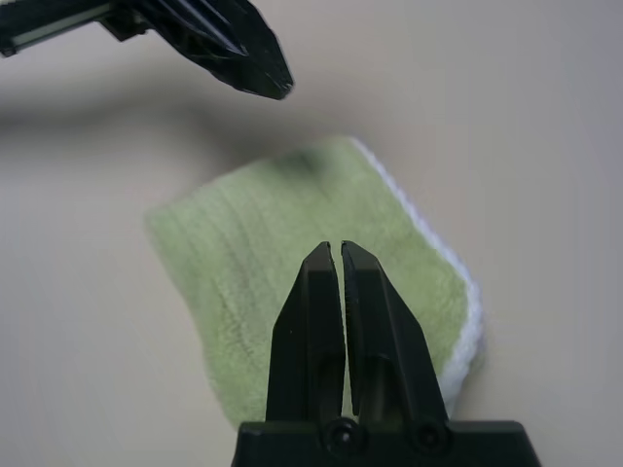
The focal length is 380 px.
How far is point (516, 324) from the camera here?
0.659ft

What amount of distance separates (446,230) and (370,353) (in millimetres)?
157

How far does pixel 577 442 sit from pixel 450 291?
89mm

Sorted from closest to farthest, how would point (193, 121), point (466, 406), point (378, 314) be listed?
point (378, 314) → point (466, 406) → point (193, 121)

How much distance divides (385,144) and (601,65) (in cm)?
15.2

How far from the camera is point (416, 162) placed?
24.1 centimetres

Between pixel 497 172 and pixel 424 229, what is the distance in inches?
2.46

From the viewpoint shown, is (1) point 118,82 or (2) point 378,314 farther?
(1) point 118,82

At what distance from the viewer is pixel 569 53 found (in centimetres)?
25.6

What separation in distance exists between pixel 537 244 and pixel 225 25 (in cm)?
19.7

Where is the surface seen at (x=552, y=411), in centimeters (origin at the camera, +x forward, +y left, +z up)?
(18.5, -12.0, -8.7)

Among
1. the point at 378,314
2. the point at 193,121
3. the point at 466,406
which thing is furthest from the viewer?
the point at 193,121

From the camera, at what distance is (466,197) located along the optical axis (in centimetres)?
22.9

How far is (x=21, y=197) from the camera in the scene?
248mm

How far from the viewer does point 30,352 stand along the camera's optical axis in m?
0.21

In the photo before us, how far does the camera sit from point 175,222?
0.767 ft

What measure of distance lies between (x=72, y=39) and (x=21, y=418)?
0.27m

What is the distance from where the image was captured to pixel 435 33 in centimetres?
27.4

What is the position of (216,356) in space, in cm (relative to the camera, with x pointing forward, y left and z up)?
(20.5, 4.8, -6.6)

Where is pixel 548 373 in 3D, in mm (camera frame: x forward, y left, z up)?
(191, -122, -70)

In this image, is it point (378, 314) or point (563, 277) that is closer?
point (378, 314)

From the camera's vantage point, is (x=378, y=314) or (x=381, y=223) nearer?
(x=378, y=314)

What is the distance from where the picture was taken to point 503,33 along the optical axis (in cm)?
26.8
